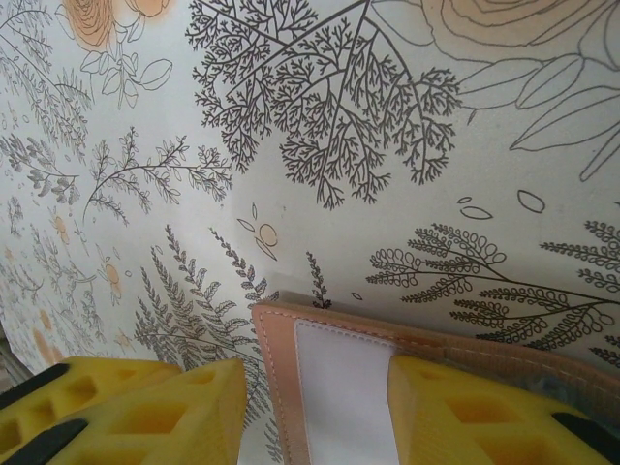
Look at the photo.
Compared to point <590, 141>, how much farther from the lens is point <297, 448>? 7.4 cm.
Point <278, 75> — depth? 9.7 cm.
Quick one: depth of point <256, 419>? 15.5 cm.
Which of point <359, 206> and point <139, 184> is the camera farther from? Point <139, 184>.
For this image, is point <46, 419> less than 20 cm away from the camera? Yes.
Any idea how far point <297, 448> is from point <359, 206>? 9.6 cm.
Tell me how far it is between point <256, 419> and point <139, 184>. 10.8 cm.
